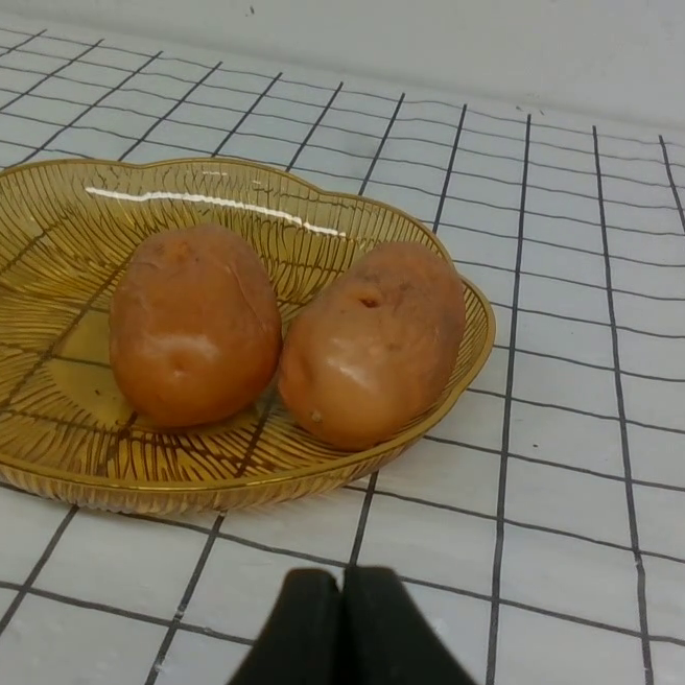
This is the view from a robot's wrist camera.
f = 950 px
Query: The potato @ (194,316) — how wide is it in reality, in cm?
Result: 6.2
Query: What's the distance from my viewpoint to the potato @ (194,316), in cm?
Result: 32.9
